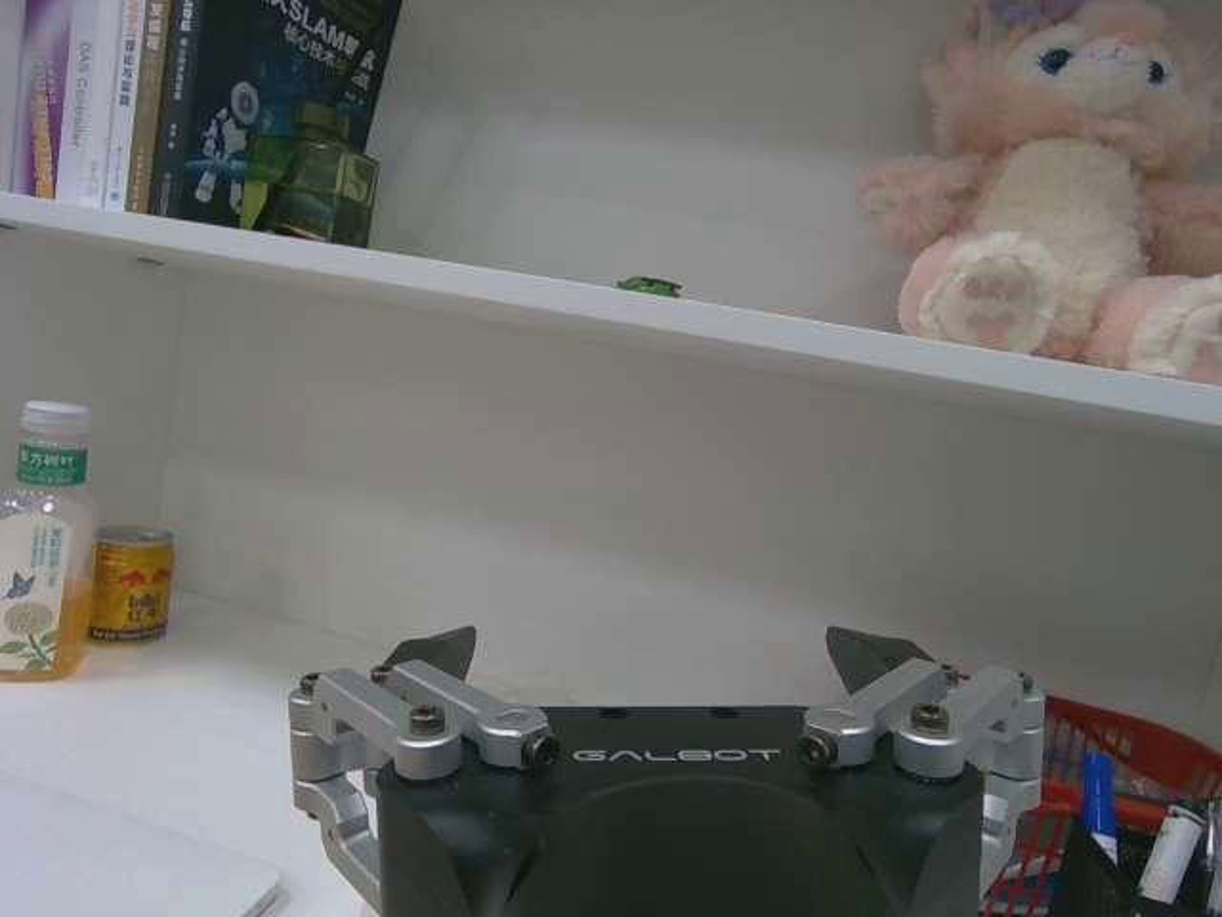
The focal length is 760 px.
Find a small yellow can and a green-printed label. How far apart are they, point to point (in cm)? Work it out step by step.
Small yellow can: at (130, 583), depth ≈ 62.1 cm
Green-printed label: at (39, 547), depth ≈ 53.5 cm
Gap across the image ≈ 4.1 cm
Depth gap = 62.1 − 53.5 = 8.6 cm
Total distance = √(gap across the image² + depth gap²) = √(4.1² + 8.6²) = 9.5 cm
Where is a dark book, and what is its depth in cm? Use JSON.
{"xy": [268, 94], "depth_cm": 58.6}
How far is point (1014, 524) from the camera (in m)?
0.60
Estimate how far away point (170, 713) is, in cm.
54.7
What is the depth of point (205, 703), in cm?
56.7
